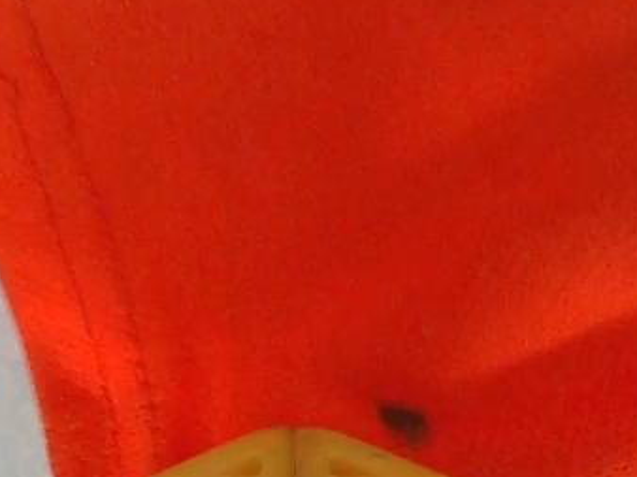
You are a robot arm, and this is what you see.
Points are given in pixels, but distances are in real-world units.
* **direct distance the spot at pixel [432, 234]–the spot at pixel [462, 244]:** 0.005 meters
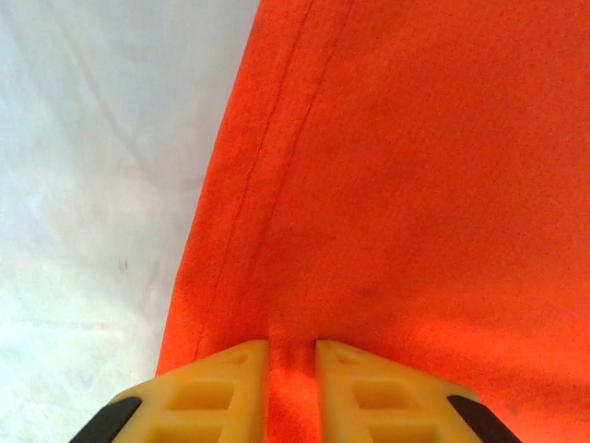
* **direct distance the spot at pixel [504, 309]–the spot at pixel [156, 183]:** 0.086 meters
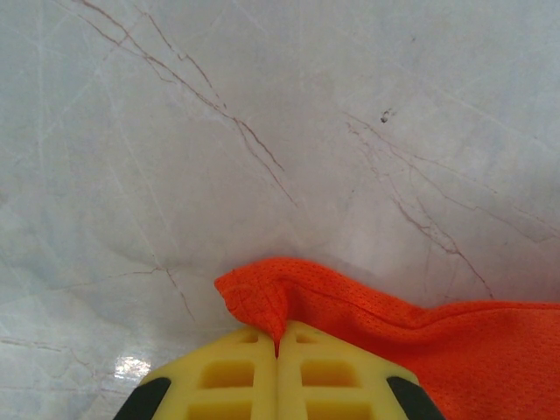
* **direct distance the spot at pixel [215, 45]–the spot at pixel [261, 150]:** 0.026 meters
